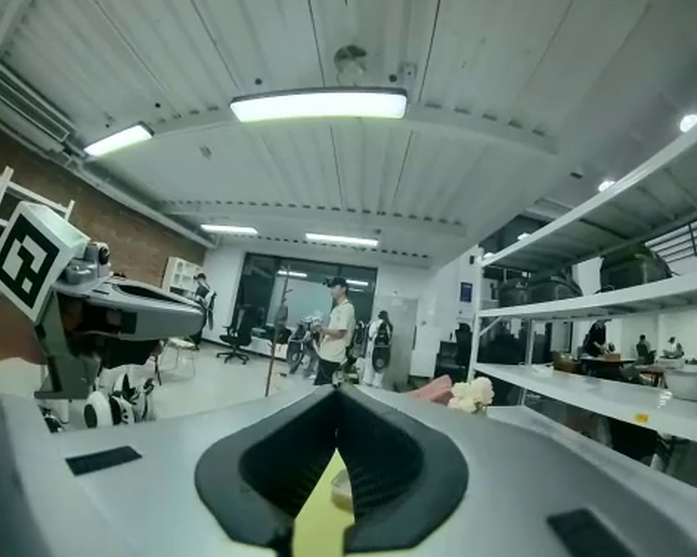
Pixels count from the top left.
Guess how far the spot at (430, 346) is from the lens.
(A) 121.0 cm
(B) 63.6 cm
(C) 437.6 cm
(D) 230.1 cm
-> (C)
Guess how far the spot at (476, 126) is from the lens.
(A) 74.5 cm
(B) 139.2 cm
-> (B)
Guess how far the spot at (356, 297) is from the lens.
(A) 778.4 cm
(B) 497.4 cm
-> (B)
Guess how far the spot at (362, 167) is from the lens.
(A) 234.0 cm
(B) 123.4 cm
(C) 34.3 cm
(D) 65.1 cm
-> (A)
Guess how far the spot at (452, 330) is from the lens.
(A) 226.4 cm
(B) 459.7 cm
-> (B)
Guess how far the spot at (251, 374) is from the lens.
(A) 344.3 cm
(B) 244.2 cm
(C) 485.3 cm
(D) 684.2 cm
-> (A)
